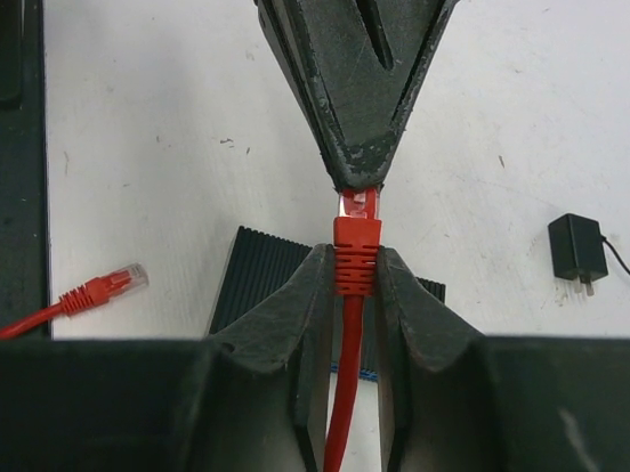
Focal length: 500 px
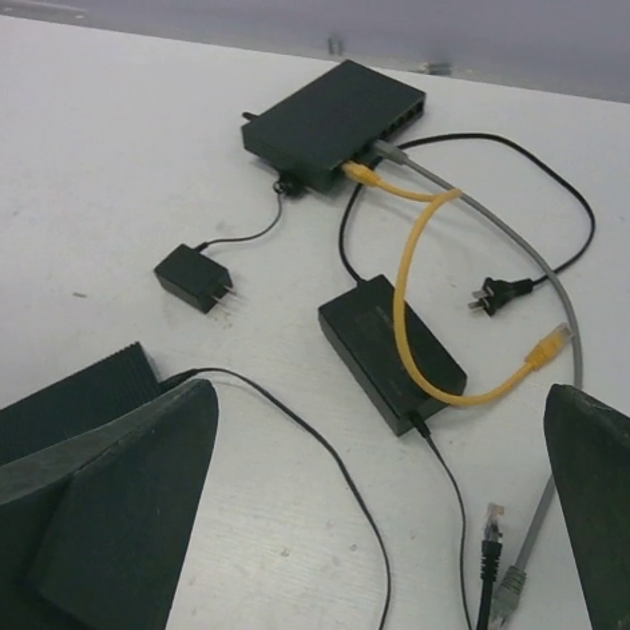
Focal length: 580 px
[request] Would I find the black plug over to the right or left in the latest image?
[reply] Left.
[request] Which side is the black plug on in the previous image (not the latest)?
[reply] Right.
